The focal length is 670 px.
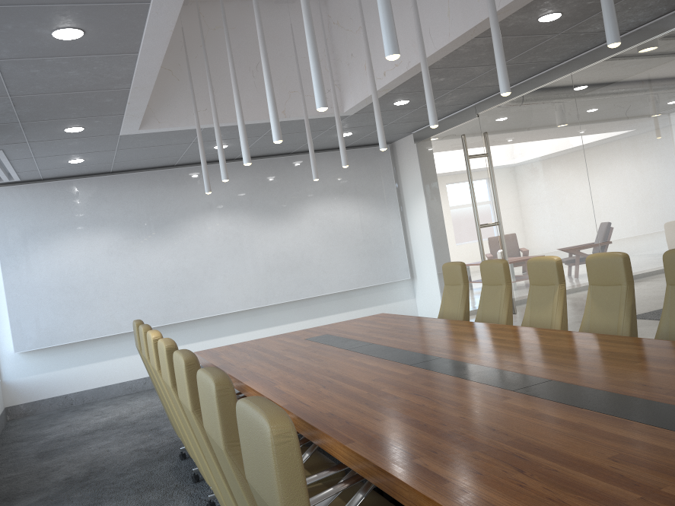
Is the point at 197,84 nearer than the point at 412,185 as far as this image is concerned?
Yes

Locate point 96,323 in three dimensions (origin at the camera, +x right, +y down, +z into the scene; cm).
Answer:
(-370, 108, 1041)

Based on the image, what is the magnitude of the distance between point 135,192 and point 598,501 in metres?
9.63

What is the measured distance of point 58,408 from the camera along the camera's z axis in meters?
10.4

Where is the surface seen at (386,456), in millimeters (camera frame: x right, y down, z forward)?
(206, 860, 2867)

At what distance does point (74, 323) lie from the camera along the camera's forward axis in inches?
406

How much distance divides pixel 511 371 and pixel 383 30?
214cm

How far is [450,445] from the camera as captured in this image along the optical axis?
9.44 feet

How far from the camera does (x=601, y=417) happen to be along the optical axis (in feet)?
9.58

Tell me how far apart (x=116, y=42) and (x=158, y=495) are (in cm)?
360

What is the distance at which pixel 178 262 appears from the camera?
428 inches

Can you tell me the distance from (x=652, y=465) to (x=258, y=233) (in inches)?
371

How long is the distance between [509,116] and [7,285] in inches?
300

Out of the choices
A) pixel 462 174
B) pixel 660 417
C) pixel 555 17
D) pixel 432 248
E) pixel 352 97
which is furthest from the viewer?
pixel 432 248

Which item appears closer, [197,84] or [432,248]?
[197,84]

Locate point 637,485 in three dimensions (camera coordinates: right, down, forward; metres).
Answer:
(0.96, 0.75, 2.18)

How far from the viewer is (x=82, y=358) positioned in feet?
34.5

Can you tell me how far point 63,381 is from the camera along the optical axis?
1041cm

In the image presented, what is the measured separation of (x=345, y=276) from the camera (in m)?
11.9

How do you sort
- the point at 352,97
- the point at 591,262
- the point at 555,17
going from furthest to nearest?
the point at 352,97
the point at 555,17
the point at 591,262

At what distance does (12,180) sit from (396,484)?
29.8 feet

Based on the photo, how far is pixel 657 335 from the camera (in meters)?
4.83

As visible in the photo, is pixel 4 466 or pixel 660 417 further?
pixel 4 466
